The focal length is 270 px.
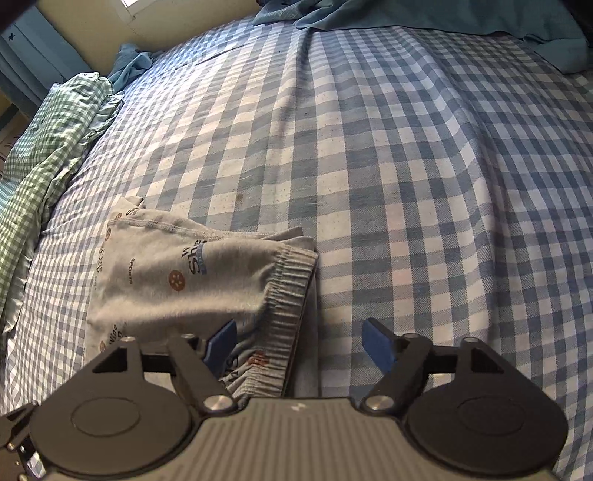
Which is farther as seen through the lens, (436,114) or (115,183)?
(115,183)

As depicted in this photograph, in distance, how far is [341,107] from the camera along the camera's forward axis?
12.39 inches

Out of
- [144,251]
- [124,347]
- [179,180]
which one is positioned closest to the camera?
[124,347]

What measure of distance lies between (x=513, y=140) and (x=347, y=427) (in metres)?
0.353

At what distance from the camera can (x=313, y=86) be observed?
351 mm

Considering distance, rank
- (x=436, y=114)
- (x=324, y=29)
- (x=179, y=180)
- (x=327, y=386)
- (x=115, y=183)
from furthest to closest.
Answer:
(x=324, y=29) → (x=115, y=183) → (x=179, y=180) → (x=436, y=114) → (x=327, y=386)

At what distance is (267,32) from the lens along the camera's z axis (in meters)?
0.533

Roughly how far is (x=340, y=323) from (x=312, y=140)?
21.1 centimetres

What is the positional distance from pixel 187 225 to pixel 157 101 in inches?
18.67

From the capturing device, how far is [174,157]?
0.367 metres

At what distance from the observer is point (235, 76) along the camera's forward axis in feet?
1.447

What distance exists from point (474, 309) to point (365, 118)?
0.245 meters

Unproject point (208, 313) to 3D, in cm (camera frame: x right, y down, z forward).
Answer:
(-7.0, 4.4, 20.1)

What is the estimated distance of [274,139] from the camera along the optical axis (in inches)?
12.43

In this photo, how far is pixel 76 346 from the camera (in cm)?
27.6

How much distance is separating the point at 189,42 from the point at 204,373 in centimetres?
106.2

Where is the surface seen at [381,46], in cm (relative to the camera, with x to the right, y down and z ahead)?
(14.9, -38.1, 37.0)

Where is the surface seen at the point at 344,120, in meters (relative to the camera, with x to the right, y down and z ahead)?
(0.055, -0.166, 0.302)

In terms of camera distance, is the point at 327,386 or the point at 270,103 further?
the point at 270,103

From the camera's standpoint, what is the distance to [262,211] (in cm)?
27.6

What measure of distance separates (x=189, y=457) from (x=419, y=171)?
0.277m

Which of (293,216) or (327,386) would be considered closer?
(327,386)

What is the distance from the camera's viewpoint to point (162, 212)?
260 millimetres
